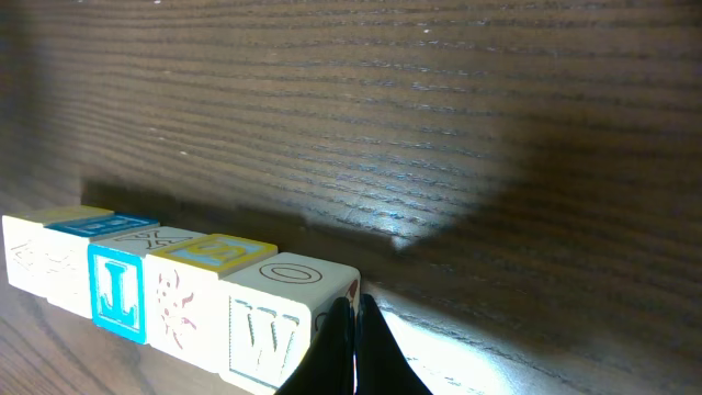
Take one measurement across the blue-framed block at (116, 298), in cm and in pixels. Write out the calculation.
Real span ≈ 2.8 cm
Edges: (115, 250), (118, 334)
Span in pixels = √((118 − 115)² + (334 − 250)²) = 84 px
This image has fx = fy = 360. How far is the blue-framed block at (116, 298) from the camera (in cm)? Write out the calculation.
Distance = focal length × real span / span in pixels = 360 × 2.8 / 84 = 12.0 cm
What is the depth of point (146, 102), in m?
0.143
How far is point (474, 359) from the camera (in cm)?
9.8
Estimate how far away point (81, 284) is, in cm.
12.0
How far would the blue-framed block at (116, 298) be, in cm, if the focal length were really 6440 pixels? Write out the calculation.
Distance = focal length × real span / span in pixels = 6440 × 2.8 / 84 = 214.7 cm
